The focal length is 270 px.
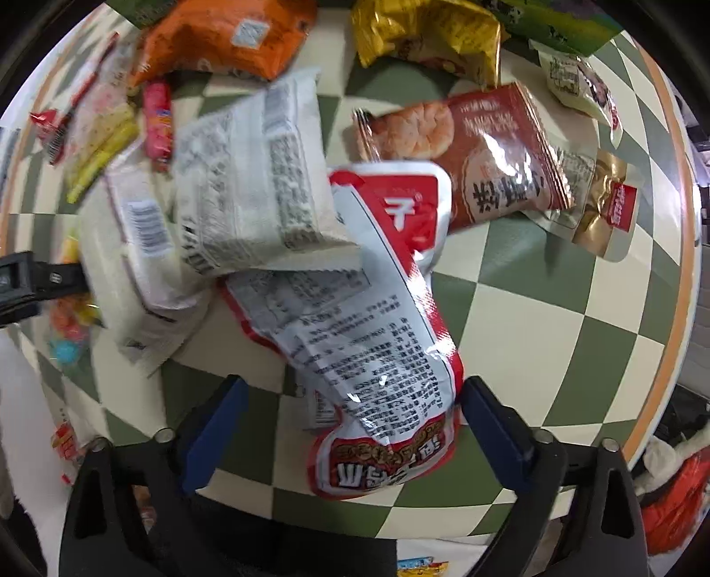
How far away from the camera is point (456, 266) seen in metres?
0.147

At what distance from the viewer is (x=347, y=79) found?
0.448 feet

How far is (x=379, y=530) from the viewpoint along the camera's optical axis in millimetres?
176

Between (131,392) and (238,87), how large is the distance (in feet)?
0.859

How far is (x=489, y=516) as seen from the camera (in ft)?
0.576

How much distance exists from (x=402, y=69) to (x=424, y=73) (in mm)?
15

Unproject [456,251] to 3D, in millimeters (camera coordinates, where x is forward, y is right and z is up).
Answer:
(146, 59, 27)

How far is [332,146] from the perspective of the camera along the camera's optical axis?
0.143 meters

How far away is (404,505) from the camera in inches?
6.71

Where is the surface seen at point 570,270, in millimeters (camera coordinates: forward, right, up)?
(148, 155, 20)

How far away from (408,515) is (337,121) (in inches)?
11.58

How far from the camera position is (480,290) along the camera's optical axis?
149 millimetres

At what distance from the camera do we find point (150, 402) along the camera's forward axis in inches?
6.86

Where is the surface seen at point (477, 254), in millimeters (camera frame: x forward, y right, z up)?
(146, 72, 26)

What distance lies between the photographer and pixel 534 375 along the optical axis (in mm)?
157

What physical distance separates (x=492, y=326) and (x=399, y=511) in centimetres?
16.3
